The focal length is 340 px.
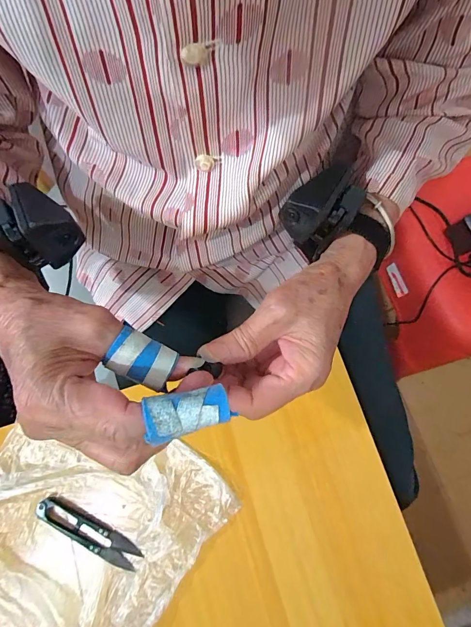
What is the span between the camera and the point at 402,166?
0.819ft

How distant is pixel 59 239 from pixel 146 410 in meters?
0.123

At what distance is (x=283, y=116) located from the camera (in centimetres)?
21.8

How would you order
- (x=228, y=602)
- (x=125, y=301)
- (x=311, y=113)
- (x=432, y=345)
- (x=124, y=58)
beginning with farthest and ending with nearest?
(x=432, y=345)
(x=125, y=301)
(x=228, y=602)
(x=311, y=113)
(x=124, y=58)

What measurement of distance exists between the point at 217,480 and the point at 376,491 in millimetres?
150

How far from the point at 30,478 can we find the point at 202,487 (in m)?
0.158

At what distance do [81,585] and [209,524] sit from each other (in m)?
0.122

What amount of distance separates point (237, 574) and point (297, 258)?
316mm

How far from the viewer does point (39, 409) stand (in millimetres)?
146

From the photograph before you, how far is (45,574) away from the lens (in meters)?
0.301

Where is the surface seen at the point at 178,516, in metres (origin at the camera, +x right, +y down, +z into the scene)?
(-0.053, 0.186, 0.310)

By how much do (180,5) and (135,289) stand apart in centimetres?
27.3

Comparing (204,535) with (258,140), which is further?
(204,535)

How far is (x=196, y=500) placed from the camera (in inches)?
12.38

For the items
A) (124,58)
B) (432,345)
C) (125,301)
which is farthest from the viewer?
(432,345)

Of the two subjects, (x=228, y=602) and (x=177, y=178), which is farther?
(x=228, y=602)

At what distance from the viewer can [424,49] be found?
0.233m

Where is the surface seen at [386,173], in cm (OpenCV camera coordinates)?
(11.2, -10.4, 25.2)

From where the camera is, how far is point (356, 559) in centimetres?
30.8

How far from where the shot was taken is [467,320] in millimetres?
580

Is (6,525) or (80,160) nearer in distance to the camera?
(80,160)

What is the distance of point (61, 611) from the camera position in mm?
292

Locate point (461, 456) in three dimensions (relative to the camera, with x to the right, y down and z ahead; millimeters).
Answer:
(540, 344, 811)
